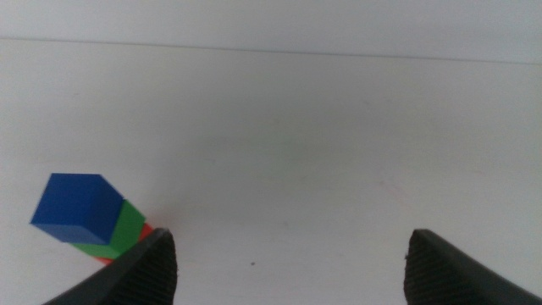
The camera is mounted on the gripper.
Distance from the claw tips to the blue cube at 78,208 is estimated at 28.0 cm.
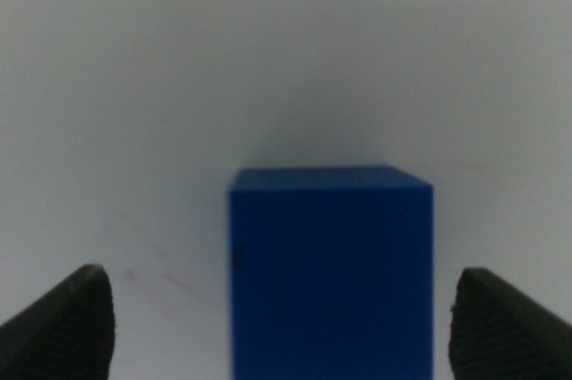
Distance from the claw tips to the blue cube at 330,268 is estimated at 2.2 cm.
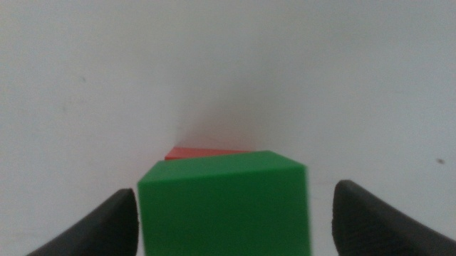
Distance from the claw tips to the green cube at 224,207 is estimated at 1.4 cm.
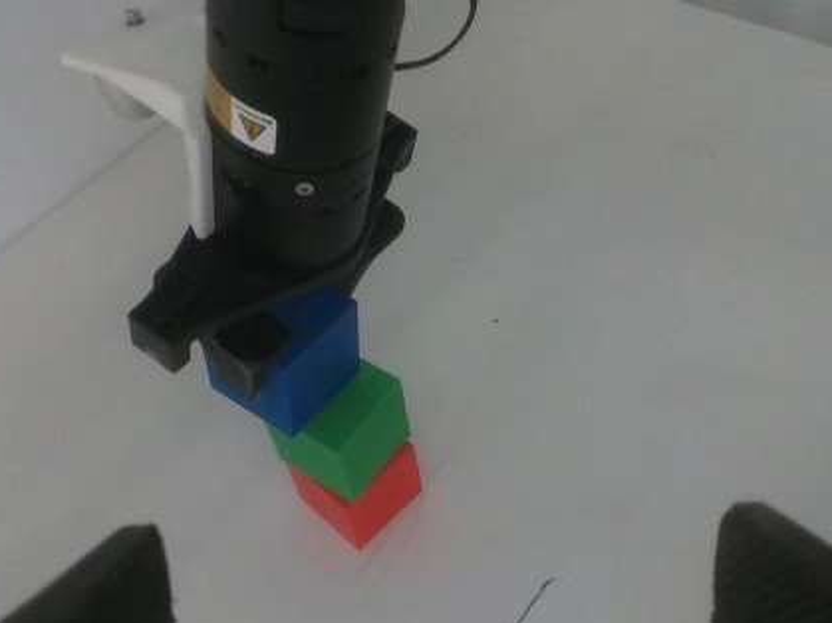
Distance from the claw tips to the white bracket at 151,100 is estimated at 23.7 cm.
